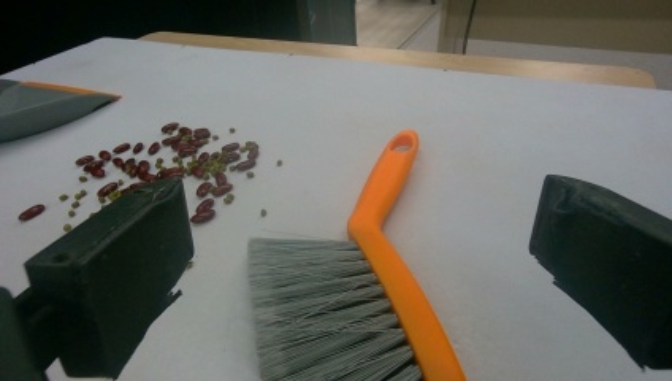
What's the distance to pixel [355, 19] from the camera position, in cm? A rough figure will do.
around 205 centimetres
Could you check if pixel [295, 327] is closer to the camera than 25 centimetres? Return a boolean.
true
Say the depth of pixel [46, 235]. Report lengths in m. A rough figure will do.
around 0.24 metres
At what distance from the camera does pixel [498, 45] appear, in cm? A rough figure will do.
around 134 centimetres
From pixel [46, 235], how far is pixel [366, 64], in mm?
around 348 millimetres
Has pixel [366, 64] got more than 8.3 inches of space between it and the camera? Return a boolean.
true
